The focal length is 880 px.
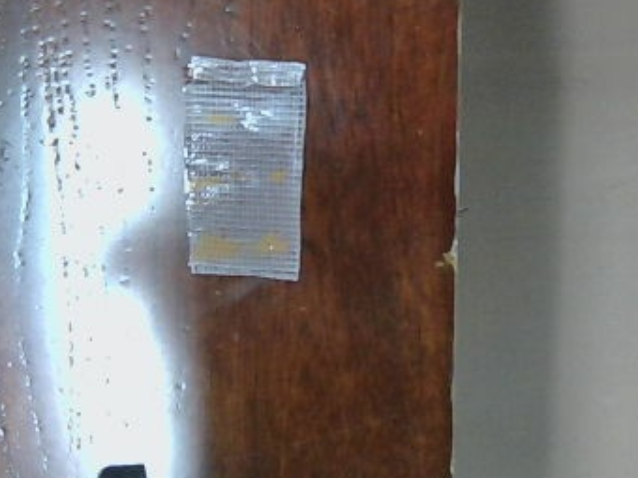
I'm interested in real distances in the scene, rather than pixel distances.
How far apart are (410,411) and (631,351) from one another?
0.242 metres

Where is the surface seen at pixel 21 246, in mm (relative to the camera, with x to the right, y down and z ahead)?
(-81, 2, 241)

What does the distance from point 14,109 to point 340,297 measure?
0.326ft

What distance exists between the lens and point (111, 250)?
239 millimetres

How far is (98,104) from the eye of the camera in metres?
0.228

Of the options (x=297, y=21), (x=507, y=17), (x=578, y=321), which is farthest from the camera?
(x=578, y=321)

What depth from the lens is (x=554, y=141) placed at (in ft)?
1.369

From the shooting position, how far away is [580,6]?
1.305 feet

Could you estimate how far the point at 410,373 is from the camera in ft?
0.798

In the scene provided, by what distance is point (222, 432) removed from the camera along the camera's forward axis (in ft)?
0.827

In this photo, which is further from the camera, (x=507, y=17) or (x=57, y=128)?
(x=507, y=17)

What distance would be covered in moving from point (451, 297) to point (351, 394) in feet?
0.129

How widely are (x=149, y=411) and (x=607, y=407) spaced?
28.9cm

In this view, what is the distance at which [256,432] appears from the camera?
25.1 cm

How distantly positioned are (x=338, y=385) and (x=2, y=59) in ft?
0.410

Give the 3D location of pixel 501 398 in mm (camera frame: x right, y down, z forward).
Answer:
(95, 83, 460)

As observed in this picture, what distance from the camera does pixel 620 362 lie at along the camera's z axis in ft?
1.478

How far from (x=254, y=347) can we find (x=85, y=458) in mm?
61

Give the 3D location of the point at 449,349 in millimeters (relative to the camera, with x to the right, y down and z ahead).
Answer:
(36, 30, 241)

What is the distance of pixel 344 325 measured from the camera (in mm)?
240

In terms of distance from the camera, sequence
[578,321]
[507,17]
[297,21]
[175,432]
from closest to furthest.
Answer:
[297,21]
[175,432]
[507,17]
[578,321]

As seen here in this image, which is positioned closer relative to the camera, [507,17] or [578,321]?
[507,17]

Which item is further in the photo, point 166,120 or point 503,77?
point 503,77
